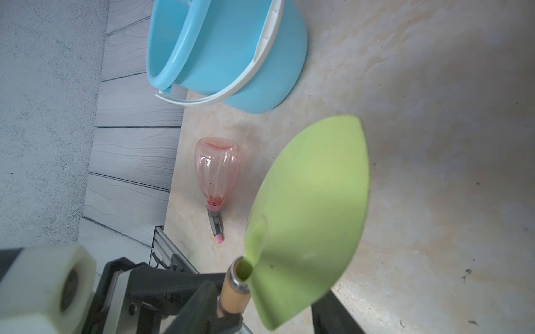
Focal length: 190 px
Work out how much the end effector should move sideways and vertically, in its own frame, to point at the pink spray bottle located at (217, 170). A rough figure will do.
Move 83 mm to the left and 49 mm down.

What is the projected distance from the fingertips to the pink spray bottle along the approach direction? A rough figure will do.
235 mm more.

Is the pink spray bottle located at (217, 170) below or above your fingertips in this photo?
The pink spray bottle located at (217, 170) appears above the fingertips in the photo.

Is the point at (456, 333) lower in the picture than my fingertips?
Yes.

